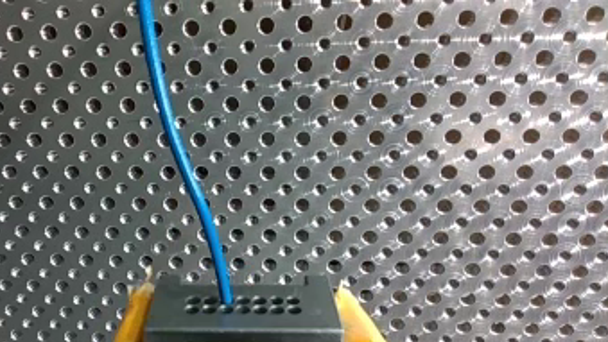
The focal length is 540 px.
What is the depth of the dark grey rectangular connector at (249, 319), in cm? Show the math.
Real span ≈ 3.9 cm
Endpoints: (147, 319), (338, 319)
Span in pixels = 338 − 147 = 191 px
Distance from the camera = focal length × real span / span in pixels = 540 × 3.9 / 191 = 11.0 cm
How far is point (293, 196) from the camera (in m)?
0.318
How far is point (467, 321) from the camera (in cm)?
33.7
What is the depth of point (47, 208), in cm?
34.2
